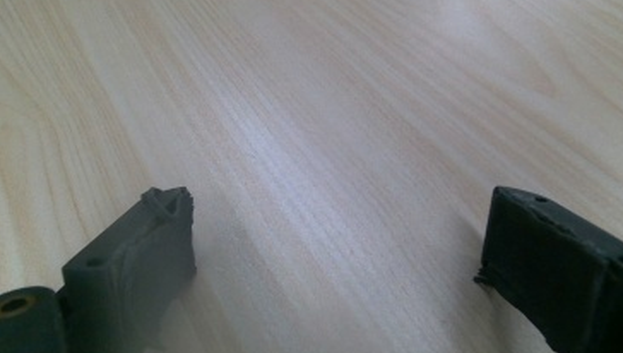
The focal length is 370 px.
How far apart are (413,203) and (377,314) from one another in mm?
35

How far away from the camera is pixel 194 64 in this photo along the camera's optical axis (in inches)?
5.53

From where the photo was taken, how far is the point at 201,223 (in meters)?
0.108

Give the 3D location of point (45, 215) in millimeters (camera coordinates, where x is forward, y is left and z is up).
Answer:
(109, 79, -11)

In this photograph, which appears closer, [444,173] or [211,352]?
[211,352]

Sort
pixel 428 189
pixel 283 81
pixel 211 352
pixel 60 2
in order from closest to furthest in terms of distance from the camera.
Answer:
pixel 211 352 → pixel 428 189 → pixel 283 81 → pixel 60 2

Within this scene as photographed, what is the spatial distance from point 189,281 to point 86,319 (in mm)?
40

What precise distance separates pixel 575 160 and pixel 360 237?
77 millimetres

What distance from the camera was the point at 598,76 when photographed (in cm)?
14.0

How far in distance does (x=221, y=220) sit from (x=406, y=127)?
68mm

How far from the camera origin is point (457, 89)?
0.136 m

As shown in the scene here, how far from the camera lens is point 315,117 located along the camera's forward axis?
128 millimetres

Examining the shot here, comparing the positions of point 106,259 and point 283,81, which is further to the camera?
point 283,81

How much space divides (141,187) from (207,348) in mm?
53

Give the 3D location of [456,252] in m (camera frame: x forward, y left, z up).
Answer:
(0.105, -0.041, -0.022)

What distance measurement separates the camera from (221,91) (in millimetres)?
134

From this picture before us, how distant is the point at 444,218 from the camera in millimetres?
110

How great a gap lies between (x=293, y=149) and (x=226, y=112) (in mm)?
28

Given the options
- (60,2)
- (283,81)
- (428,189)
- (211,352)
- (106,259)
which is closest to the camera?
(106,259)

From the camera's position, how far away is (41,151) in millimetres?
120

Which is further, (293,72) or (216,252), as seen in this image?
(293,72)

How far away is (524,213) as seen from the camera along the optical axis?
7.3 centimetres

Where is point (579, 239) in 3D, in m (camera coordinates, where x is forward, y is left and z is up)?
(0.062, -0.045, -0.010)
